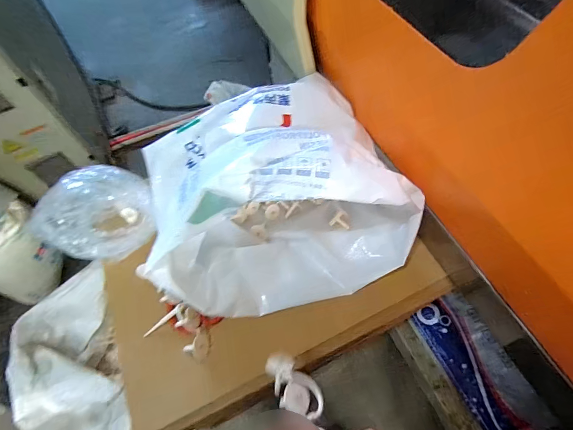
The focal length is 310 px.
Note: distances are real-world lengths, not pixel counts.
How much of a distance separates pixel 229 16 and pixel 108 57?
896 millimetres

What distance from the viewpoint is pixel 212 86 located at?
3.908 ft

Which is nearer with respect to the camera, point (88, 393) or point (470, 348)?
point (470, 348)

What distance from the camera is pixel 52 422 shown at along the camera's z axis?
0.988 m

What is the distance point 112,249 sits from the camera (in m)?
0.543

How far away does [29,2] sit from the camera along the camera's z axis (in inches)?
46.23

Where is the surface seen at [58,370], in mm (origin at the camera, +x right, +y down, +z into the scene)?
(-794, 543, 1039)

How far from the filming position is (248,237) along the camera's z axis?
0.576m

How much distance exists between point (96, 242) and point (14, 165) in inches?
38.00

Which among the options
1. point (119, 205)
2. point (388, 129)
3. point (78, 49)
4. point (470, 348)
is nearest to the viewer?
point (388, 129)

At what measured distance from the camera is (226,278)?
50.6 cm

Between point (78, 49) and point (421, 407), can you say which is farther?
point (78, 49)

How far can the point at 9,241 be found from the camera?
1.083 m

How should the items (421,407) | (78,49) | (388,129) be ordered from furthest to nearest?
1. (78,49)
2. (421,407)
3. (388,129)

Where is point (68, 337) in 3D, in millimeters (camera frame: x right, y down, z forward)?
(-781, 441, 1074)

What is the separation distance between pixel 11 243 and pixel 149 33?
157.3 centimetres

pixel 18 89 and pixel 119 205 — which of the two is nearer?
pixel 119 205

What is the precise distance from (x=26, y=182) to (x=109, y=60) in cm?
103.2

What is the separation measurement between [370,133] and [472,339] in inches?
29.01

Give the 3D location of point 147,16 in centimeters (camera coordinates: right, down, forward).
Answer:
(-89.2, -127.4, 196.7)

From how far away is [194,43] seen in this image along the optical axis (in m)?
2.163

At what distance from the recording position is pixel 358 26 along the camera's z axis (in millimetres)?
476

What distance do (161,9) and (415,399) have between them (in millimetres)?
2530
